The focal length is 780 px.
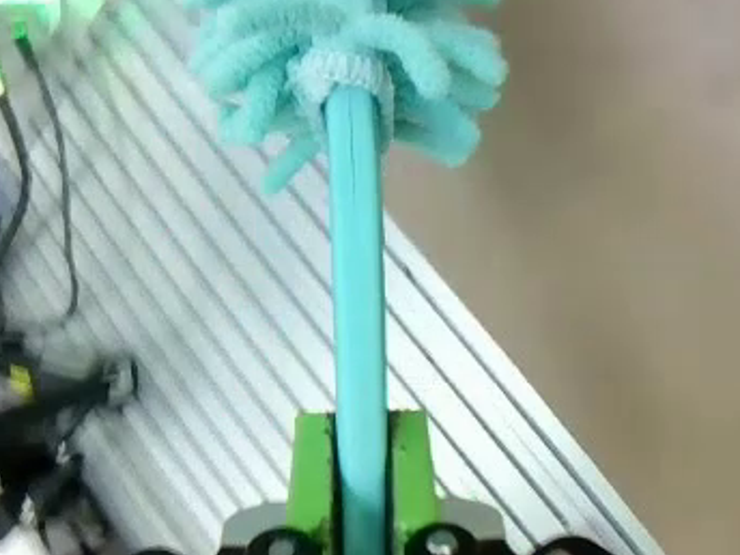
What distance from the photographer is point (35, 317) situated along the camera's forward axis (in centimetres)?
74.9

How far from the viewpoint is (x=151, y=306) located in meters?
0.676

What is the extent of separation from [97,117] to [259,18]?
58.8 cm

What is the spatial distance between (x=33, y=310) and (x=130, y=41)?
0.983 feet

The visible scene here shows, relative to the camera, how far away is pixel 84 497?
2.469 ft

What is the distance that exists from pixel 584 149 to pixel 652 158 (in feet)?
0.111

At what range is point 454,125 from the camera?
152 mm

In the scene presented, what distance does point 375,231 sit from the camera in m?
0.135

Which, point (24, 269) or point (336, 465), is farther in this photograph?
point (24, 269)

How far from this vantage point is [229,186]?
0.619 meters

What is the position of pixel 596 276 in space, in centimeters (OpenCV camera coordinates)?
(11.0, 0.0, 36.8)

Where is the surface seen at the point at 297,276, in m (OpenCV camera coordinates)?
(-0.056, -0.001, 0.605)

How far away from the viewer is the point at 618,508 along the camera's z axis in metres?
0.520

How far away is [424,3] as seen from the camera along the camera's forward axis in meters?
0.143

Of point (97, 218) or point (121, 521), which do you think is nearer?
point (97, 218)

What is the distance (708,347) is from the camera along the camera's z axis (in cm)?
34.9

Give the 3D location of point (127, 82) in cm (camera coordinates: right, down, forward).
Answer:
(-21.2, -17.0, 64.5)

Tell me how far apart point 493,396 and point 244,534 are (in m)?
0.453

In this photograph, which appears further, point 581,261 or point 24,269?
point 24,269

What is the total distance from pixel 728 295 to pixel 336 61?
0.277 metres

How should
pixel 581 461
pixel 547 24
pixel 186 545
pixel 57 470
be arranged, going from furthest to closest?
pixel 186 545, pixel 57 470, pixel 581 461, pixel 547 24

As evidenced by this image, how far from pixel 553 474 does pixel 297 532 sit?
46.3cm

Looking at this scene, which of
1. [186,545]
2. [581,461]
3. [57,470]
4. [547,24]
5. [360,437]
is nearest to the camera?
[360,437]
